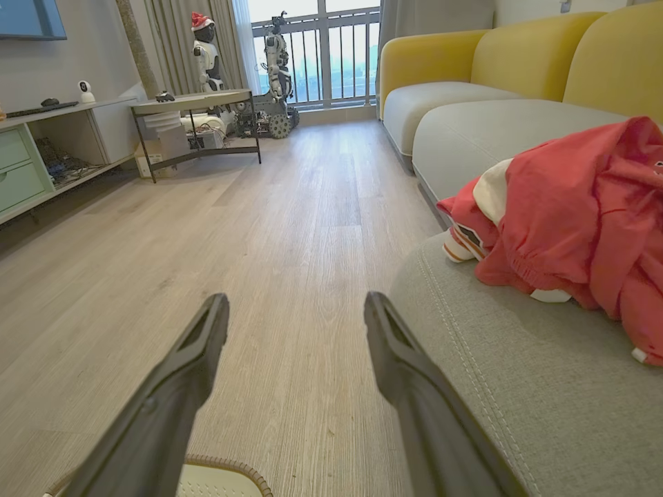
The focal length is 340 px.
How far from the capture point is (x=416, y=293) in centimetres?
42.8

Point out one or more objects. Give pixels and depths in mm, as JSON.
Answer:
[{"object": "small table", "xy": [194, 103], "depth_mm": 1983}]

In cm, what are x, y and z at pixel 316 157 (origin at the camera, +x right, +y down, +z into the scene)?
(-10.4, -62.1, 232.5)

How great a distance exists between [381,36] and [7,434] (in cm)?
365.2

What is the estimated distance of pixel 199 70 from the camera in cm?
292.1

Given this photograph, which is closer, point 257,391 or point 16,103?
point 257,391

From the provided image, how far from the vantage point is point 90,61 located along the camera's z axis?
2.259m

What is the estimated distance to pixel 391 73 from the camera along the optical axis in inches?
103.63

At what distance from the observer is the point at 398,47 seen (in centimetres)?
255.0

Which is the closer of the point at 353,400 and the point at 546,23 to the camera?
the point at 353,400

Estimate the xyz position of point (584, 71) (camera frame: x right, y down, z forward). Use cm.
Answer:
(96.0, -67.6, 137.9)

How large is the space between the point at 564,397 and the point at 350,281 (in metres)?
0.772

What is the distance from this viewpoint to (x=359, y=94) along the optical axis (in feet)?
11.874

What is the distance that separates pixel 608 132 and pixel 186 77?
366.2 centimetres

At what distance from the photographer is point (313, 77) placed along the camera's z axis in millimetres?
3581

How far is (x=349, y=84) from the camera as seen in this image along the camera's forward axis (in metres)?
3.590

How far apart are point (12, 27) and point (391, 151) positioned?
229.8 cm

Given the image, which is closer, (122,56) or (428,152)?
(428,152)
